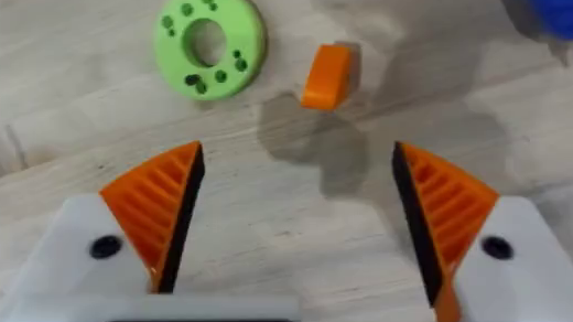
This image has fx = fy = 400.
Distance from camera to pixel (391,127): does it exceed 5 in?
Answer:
yes
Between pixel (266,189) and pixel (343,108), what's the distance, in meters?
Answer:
0.095 m or so.
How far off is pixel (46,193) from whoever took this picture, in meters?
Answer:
The camera is 0.397 m from pixel (46,193).
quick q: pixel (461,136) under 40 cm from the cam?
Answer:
yes
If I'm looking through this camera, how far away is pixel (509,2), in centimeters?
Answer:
It's roughly 27.7 cm from the lens.
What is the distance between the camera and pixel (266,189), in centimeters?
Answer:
I'd say 34.6 cm.
